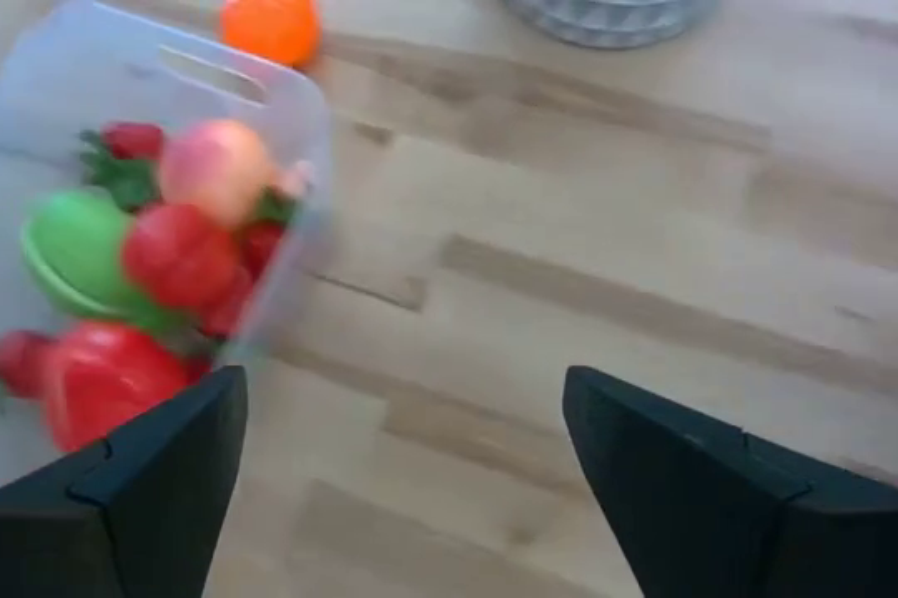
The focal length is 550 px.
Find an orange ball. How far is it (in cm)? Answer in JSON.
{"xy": [270, 27], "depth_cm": 27.0}
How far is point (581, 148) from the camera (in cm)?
27.3
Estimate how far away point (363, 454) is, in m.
0.25
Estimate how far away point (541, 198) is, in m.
0.27
